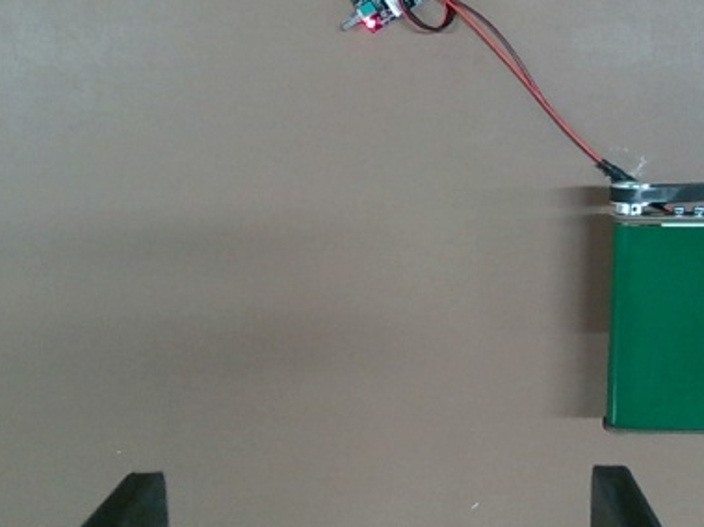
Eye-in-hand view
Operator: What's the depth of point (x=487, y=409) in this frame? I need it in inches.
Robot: 23.2 in
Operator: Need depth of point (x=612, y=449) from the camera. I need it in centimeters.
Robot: 58.0 cm
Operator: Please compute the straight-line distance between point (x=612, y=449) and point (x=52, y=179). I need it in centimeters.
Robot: 50.3 cm
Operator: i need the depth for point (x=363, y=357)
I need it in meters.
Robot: 0.594 m
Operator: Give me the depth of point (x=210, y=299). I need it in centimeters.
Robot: 60.2 cm
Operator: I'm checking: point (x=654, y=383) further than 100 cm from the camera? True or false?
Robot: false
